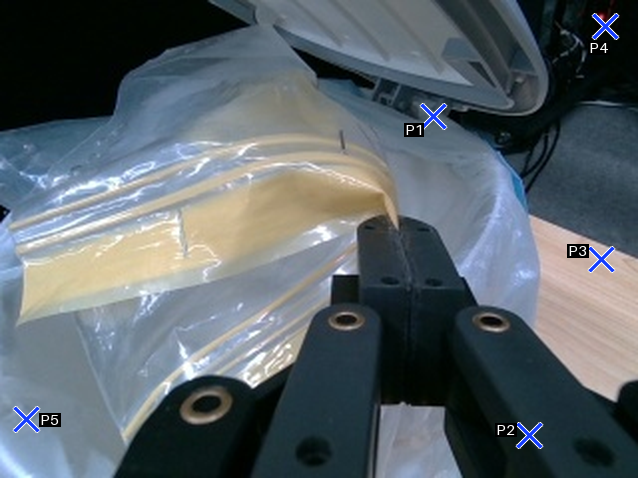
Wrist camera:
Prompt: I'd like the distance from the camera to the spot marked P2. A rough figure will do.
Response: Roughly 5 cm

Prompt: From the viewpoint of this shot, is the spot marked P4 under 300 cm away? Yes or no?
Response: Yes

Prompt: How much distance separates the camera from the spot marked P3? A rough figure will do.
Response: Roughly 40 cm

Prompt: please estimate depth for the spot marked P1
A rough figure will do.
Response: Roughly 20 cm

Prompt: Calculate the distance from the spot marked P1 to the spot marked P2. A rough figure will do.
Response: Roughly 17 cm

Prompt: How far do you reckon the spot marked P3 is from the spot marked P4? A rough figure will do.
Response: Roughly 156 cm

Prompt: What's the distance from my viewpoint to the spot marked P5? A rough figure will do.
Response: Roughly 14 cm

